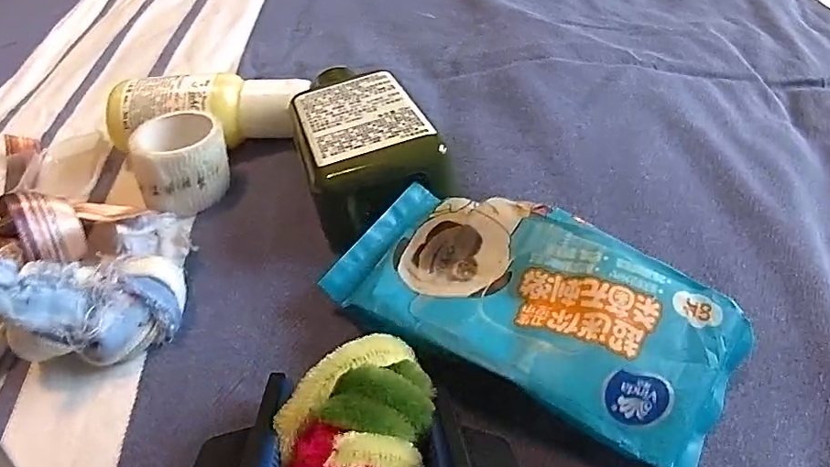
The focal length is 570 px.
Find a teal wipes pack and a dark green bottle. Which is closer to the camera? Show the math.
Teal wipes pack: at (525, 291), depth ≈ 11.9 cm
Dark green bottle: at (362, 134), depth ≈ 16.6 cm
Comparison: 11.9 < 16.6
Answer: teal wipes pack
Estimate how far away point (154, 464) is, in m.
0.12
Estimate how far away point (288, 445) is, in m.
0.10
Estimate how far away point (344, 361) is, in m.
0.11
